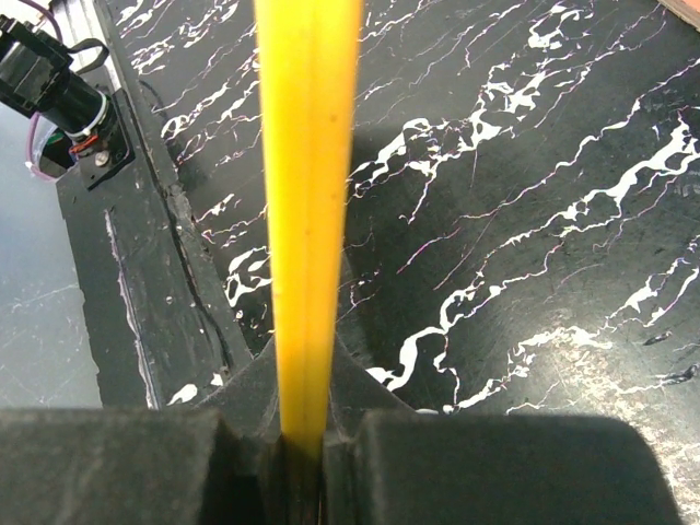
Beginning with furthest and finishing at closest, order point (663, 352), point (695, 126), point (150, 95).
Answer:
point (150, 95), point (695, 126), point (663, 352)

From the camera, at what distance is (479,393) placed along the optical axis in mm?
297

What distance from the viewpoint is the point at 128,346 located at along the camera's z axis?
413 millimetres

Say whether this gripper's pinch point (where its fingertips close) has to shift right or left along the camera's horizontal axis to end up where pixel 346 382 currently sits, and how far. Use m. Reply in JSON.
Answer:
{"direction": "right", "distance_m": 0.019}

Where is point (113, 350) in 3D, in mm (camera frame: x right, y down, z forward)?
(-219, 81, 418)

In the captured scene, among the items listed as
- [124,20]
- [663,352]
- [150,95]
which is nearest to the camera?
[663,352]

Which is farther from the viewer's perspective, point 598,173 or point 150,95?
point 150,95

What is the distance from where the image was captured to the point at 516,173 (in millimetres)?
338

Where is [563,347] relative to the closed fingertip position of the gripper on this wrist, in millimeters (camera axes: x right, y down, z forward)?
(146, 31, 142)

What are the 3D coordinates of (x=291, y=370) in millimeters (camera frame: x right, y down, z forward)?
(-9, 16, 69)

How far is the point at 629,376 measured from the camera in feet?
0.896

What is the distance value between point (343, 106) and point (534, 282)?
11.30 inches

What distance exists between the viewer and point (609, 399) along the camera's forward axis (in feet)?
0.894

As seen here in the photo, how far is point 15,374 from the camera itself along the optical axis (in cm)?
45.9

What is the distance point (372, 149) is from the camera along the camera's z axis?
39.1 centimetres

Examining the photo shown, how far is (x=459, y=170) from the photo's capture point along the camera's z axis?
1.167 ft

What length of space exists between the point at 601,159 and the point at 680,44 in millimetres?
93

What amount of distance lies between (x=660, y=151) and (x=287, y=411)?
1.063 ft

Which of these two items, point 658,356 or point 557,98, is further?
point 557,98

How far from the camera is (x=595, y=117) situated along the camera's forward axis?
13.07 inches

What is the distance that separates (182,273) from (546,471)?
1.387 ft

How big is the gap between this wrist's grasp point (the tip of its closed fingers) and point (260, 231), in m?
0.266

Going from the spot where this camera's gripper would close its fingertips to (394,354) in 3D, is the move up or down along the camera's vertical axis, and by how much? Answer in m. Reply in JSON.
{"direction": "down", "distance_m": 0.044}

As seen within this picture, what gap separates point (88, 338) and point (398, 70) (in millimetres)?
378

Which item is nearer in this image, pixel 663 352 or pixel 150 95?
pixel 663 352

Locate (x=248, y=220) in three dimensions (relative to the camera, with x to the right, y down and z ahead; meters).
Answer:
(-0.090, -0.037, 0.413)

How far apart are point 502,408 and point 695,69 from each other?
0.815 feet
